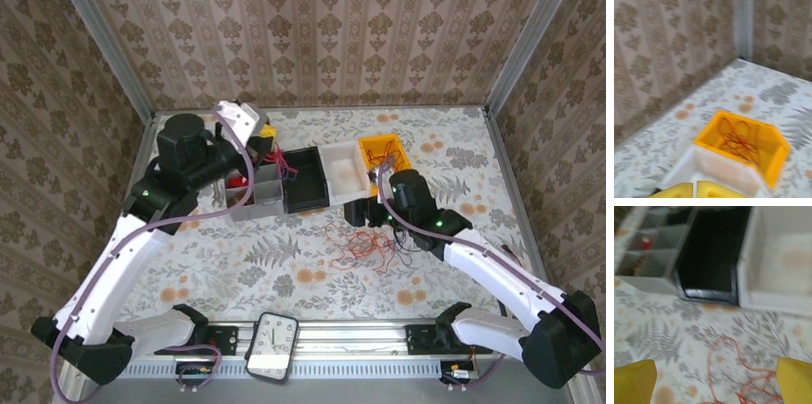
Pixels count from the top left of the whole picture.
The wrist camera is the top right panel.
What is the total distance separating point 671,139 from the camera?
2.190 feet

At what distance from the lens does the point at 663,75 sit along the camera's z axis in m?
0.73

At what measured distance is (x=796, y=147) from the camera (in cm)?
61.8

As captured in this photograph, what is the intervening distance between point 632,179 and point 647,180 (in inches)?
1.52

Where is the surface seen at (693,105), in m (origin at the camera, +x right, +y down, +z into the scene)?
(-0.061, 0.019, 0.767)

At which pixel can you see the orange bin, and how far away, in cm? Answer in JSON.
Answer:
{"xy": [742, 139], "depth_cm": 62.9}

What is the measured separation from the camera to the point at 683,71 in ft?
2.60

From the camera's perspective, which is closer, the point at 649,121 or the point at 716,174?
the point at 716,174

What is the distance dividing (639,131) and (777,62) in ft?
1.76

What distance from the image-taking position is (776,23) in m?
0.85

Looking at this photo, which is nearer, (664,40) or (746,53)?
(664,40)

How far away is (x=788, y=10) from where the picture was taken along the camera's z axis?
0.80 m

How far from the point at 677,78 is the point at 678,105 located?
0.08 m

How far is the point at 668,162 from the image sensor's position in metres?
0.61

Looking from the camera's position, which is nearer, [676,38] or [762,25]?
[676,38]

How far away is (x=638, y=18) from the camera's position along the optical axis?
23.69 inches

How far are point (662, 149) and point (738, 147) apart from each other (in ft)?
0.63

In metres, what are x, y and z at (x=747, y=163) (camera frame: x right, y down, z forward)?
(0.065, 0.124, 0.497)
